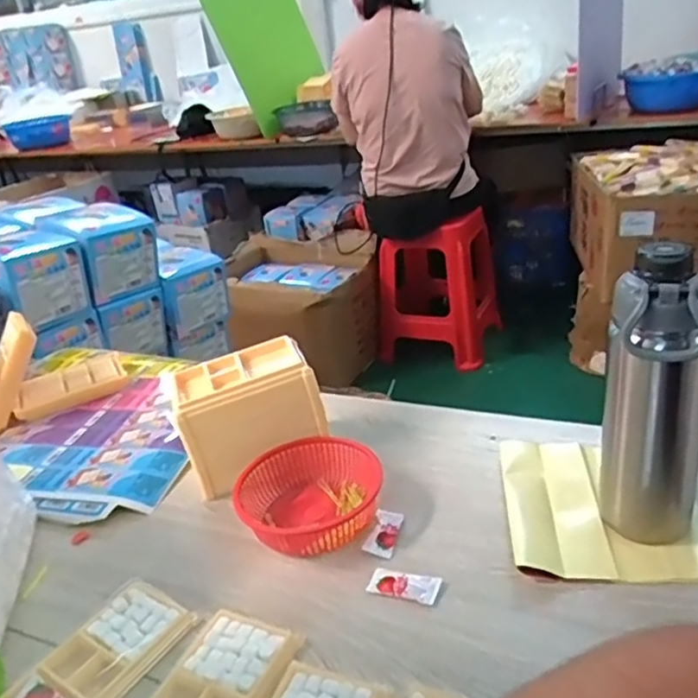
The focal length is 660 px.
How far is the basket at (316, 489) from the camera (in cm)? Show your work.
Edge pixels: (231, 497), (378, 496)
Actual size: about 13.8 cm
Apparent size = sqrt((378 - 231)^2 + (497 - 496)^2) = 147 px
Distance from the camera = focal length * actual size / apparent size = 660 * 13.8 / 147 = 62.0 cm
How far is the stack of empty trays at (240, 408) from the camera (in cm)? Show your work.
Edge pixels: (180, 437), (319, 389)
Actual size: about 15.3 cm
Apparent size = sqrt((319 - 180)^2 + (437 - 389)^2) = 147 px
Distance from the camera = focal length * actual size / apparent size = 660 * 15.3 / 147 = 68.7 cm
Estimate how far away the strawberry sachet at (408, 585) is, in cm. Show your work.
Edge pixels: (371, 578), (439, 593)
Actual size: about 5.6 cm
Apparent size = sqrt((439 - 371)^2 + (593 - 578)^2) = 70 px
Distance from the camera = focal length * actual size / apparent size = 660 * 5.6 / 70 = 52.8 cm
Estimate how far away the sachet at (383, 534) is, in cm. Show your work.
Edge pixels: (390, 511), (375, 555)
Actual size: about 4.2 cm
Apparent size = sqrt((390 - 375)^2 + (555 - 511)^2) = 46 px
Distance from the camera = focal length * actual size / apparent size = 660 * 4.2 / 46 = 60.3 cm
